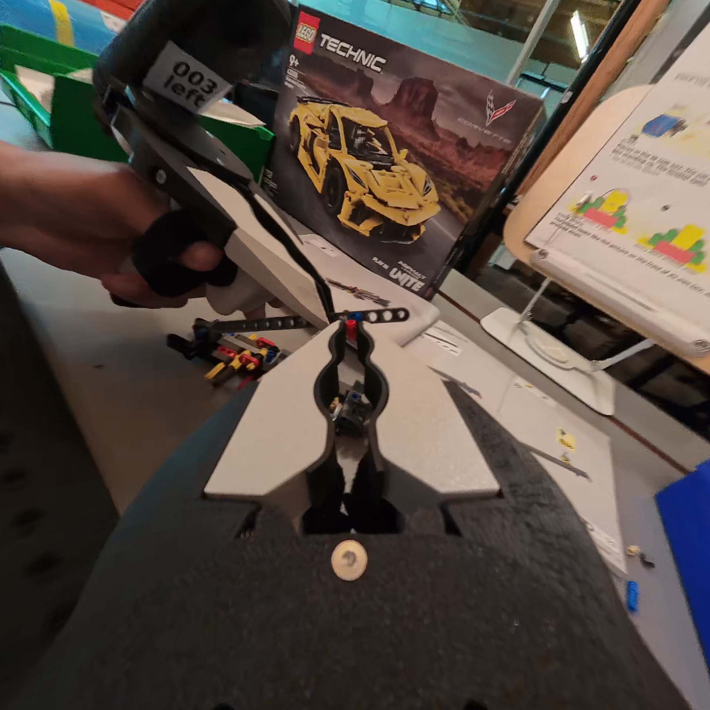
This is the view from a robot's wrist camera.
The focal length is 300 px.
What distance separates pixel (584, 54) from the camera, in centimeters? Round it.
Relative to the camera, pixel (584, 54) sits at a depth of 299 centimeters.
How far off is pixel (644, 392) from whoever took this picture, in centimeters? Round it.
The z-distance from the camera to pixel (644, 392) is 206 centimeters.
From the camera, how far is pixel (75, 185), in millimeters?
From the viewpoint of this photo, pixel (75, 185) is 154 millimeters away.
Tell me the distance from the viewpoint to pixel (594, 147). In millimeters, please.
The z-distance from the camera to pixel (594, 147) is 387 millimeters.
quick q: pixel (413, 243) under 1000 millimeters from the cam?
Yes.
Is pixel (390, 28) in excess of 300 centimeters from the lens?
Yes.
